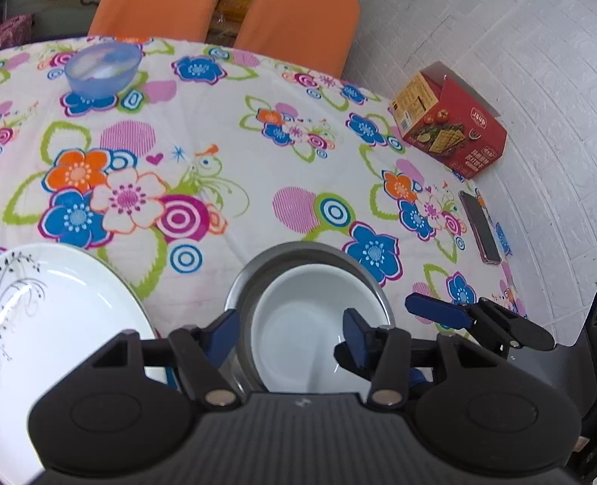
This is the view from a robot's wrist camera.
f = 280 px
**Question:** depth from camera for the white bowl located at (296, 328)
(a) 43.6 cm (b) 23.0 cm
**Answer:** b

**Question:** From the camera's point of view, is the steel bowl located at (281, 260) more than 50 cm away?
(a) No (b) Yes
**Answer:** a

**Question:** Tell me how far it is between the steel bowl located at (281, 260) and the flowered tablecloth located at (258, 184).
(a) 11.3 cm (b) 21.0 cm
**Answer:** a

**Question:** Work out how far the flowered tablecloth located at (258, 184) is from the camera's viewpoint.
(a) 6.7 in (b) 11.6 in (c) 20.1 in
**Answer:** b

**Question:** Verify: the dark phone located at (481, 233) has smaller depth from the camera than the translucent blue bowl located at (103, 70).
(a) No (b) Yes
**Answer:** a

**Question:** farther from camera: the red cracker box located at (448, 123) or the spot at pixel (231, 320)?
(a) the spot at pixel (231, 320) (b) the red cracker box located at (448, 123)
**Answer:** b

